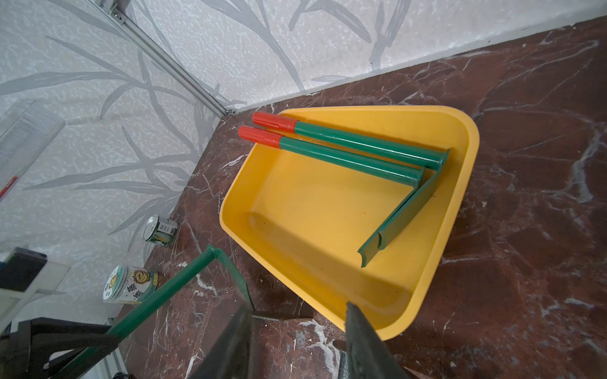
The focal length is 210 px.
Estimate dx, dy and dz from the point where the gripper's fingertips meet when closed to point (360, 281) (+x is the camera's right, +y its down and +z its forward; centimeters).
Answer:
(8.3, 6.0, 18.2)

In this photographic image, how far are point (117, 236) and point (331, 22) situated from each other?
2.559ft

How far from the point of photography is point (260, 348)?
32.1cm

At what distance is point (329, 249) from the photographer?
31.9 cm

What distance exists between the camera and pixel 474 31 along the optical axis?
342mm

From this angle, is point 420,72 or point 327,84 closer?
point 420,72

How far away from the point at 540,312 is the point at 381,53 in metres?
0.432

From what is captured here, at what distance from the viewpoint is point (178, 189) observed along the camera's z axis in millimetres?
751

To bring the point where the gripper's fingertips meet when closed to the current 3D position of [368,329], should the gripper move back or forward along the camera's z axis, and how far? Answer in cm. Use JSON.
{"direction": "back", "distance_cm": 1.9}

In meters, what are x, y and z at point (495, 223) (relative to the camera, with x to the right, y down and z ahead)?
(0.214, 0.033, 0.228)

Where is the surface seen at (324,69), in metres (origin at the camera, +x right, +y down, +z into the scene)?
(0.067, -0.272, 0.509)

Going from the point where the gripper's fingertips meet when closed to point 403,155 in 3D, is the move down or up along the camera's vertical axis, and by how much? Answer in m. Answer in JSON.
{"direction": "up", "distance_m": 0.094}

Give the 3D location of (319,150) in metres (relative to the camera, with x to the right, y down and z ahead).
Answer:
(0.036, -0.061, 0.342)

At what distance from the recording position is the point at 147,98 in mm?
667

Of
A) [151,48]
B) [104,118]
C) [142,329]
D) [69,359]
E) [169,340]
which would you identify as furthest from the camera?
[151,48]

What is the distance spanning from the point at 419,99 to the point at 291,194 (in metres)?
0.264

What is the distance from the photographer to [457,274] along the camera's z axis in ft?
0.749

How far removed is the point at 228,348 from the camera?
0.068 meters

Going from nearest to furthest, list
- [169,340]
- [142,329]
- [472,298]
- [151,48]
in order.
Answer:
[472,298]
[169,340]
[142,329]
[151,48]

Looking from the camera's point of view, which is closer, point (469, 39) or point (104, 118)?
point (469, 39)

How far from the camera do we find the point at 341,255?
30.6 centimetres

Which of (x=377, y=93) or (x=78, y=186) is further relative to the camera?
(x=78, y=186)

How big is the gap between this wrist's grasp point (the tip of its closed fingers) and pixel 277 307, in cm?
26.8

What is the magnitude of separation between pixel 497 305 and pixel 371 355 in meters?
0.224

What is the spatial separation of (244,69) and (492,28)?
21.30 inches

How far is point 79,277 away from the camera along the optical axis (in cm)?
58.5

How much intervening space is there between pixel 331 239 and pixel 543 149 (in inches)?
10.22
